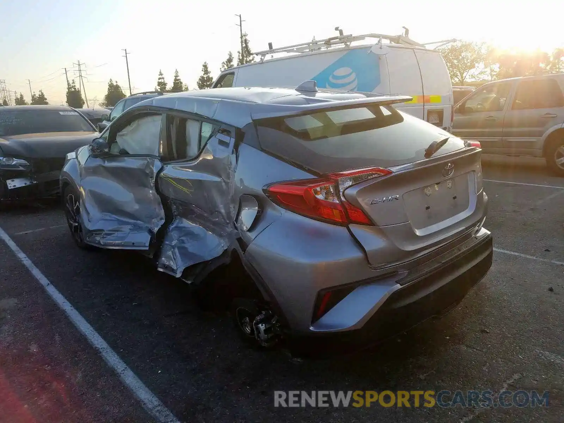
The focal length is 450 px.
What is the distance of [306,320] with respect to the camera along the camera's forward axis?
2332 millimetres

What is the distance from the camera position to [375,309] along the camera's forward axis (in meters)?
2.25

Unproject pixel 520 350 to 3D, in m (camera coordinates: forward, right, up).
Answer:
(2.82, 1.51, -0.88)

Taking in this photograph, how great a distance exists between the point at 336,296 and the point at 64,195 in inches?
166

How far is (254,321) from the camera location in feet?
9.02

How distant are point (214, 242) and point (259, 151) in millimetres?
716

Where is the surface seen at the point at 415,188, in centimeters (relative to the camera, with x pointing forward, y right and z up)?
(243, 73, 13)

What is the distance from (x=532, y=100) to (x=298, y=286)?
8214 millimetres

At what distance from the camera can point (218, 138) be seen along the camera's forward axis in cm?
291

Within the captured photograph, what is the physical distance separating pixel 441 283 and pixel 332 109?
1.21 metres

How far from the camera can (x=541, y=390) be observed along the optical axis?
2461mm

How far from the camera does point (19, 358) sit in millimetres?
3025

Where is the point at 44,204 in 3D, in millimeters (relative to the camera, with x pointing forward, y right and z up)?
(7578, -4040, 123)

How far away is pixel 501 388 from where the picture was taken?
2488 millimetres

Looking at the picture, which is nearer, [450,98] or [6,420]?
[6,420]

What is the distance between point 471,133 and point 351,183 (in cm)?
849

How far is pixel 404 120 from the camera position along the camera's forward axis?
312 cm

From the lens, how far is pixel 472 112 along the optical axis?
9469mm

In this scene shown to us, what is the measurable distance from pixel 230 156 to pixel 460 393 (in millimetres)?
1906

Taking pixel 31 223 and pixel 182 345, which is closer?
pixel 182 345

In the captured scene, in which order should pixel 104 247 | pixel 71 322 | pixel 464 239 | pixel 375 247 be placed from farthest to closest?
pixel 104 247
pixel 71 322
pixel 464 239
pixel 375 247

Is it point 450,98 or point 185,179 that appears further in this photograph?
point 450,98

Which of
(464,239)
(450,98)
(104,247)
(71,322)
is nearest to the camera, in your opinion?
(464,239)
